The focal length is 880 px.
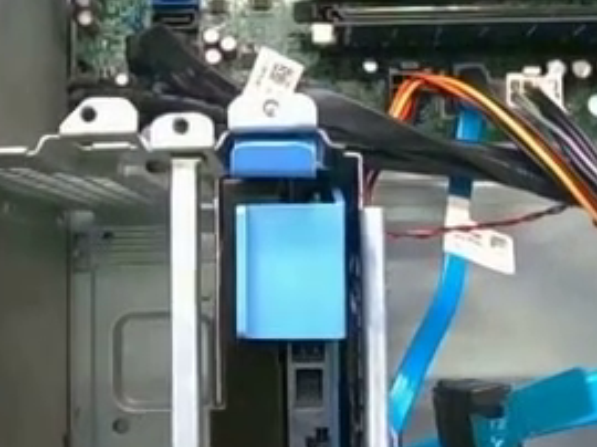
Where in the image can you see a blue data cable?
(553, 401)

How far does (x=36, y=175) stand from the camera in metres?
0.23

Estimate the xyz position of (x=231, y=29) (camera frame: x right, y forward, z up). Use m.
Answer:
(-0.024, 0.315, 0.070)

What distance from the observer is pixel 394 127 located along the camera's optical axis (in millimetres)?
245

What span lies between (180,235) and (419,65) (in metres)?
0.15

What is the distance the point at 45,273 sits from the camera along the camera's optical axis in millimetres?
290

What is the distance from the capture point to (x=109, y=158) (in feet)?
0.63

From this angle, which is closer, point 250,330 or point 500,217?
point 250,330

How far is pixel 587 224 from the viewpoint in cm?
32.9

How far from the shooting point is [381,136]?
0.25 metres

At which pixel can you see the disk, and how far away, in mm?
(292, 277), 170 mm

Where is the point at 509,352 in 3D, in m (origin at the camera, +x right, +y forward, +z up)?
(0.078, 0.327, -0.048)

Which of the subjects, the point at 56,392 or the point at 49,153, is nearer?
the point at 49,153

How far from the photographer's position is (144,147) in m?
0.17

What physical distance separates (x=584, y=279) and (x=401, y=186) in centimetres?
7.7

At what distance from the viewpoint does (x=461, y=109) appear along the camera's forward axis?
28.0cm

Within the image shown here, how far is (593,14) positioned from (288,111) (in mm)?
159

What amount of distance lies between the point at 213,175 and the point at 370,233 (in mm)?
34

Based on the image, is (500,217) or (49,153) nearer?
(49,153)
